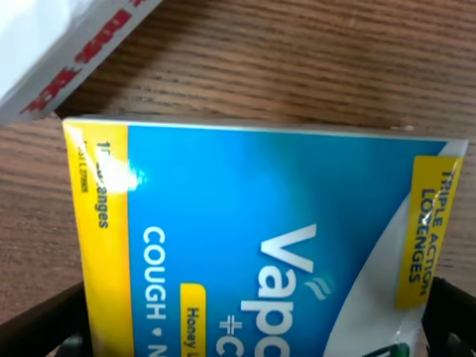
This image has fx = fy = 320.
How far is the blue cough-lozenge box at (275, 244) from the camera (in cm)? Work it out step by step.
Real size ~ 7.5 cm
Edges: (80, 235), (439, 253)
Size in pixels = sqrt((439 - 80)**2 + (253 - 235)**2) = 359 px
Distance = focal length * real size / size in pixels = 320 * 7.5 / 359 = 6.7 cm
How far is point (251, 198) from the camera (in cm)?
6.4
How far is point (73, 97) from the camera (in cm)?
8.4
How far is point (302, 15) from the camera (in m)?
0.082
